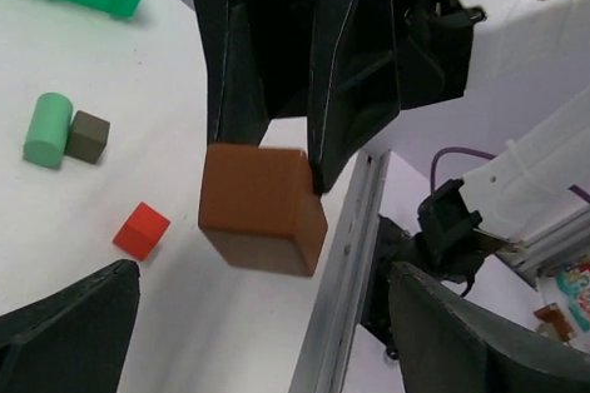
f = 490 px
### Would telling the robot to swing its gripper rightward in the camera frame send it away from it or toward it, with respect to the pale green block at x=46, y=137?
Away from it

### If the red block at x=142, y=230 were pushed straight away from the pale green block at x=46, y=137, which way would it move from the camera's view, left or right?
Right

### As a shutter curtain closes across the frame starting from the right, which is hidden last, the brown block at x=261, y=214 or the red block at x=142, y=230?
The red block

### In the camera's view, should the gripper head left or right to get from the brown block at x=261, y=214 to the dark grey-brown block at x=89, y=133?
Left

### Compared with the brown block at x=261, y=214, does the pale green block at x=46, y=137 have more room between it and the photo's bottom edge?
Yes

